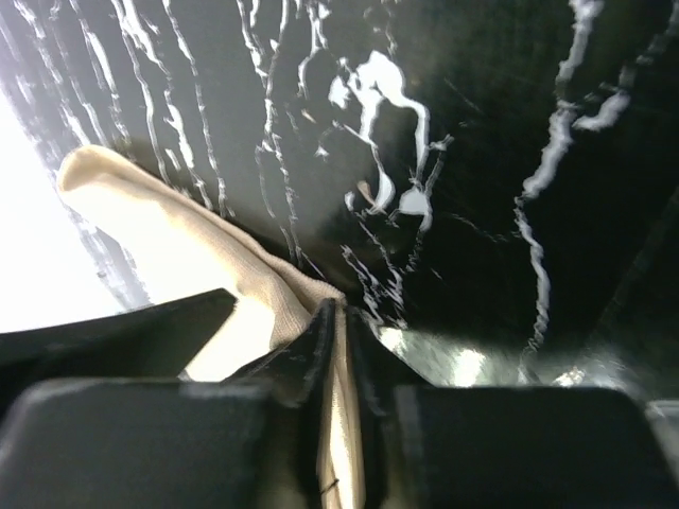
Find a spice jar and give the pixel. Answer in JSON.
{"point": null}
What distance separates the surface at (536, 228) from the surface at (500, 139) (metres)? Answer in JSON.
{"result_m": 0.02}
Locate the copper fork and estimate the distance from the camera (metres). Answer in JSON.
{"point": null, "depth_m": null}
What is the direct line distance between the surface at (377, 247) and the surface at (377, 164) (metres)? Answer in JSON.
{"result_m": 0.03}
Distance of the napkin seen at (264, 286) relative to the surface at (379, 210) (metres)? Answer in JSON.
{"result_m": 0.07}
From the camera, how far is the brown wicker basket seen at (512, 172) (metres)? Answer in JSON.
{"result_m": null}
